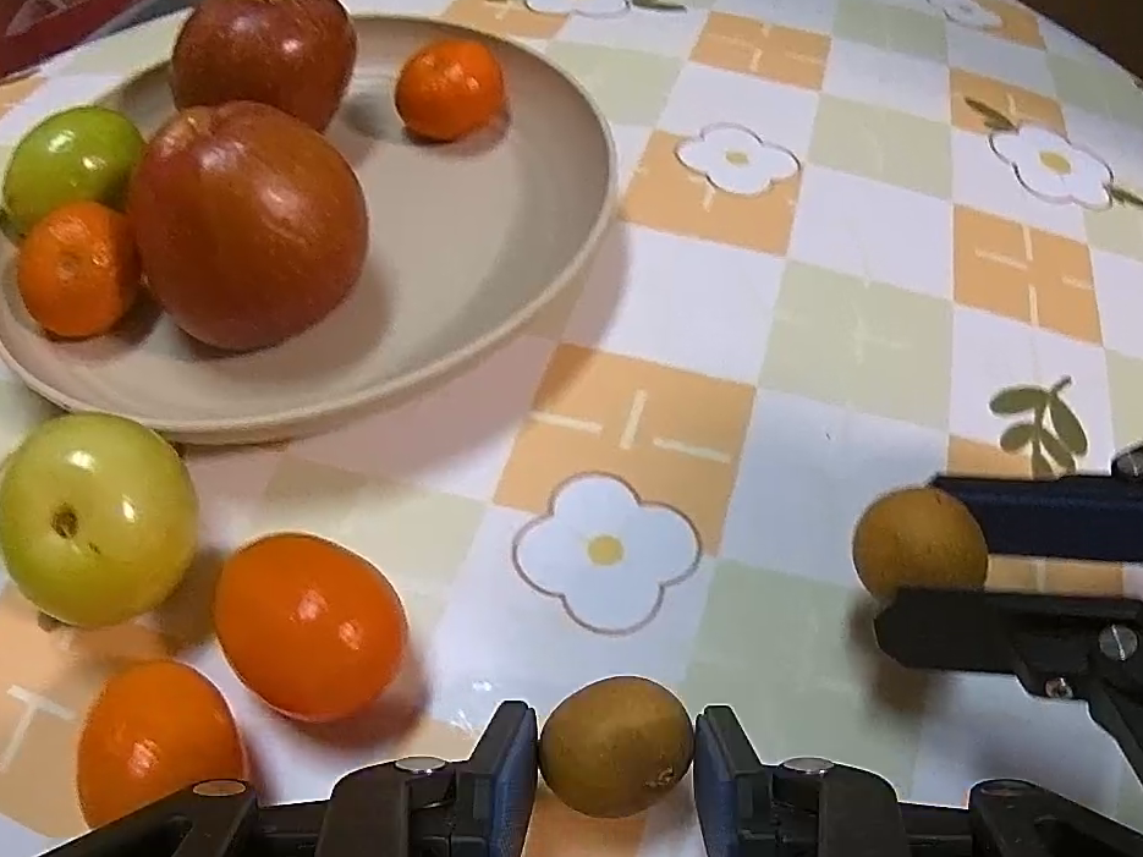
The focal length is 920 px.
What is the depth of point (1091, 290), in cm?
28.0
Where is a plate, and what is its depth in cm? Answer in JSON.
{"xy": [482, 226], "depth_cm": 26.6}
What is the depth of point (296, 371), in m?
0.230
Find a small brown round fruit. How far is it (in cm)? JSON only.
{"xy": [617, 740], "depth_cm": 15.2}
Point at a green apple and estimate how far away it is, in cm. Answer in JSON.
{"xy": [94, 496], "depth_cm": 16.4}
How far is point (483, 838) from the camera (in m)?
0.108
